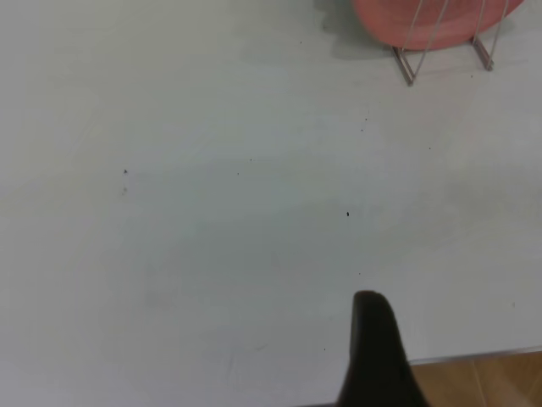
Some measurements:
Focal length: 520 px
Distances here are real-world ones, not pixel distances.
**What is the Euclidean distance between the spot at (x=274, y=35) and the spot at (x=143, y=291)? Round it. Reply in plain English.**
From the spot at (x=274, y=35) to the spot at (x=143, y=291) it is 31 centimeters.

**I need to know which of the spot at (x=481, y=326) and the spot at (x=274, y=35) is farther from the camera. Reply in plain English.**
Of the spot at (x=481, y=326) and the spot at (x=274, y=35), the camera is farther from the spot at (x=274, y=35).

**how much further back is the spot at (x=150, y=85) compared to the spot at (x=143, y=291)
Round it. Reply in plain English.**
The difference in camera distance, the spot at (x=150, y=85) minus the spot at (x=143, y=291), is 10 centimeters.

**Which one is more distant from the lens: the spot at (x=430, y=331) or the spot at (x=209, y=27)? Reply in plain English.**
Comparing the spot at (x=430, y=331) with the spot at (x=209, y=27), the object at greater depth is the spot at (x=209, y=27).

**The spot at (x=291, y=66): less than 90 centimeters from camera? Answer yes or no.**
Yes.

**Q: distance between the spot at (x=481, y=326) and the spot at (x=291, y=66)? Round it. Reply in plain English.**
The distance separating the spot at (x=481, y=326) and the spot at (x=291, y=66) is roughly 32 centimeters.

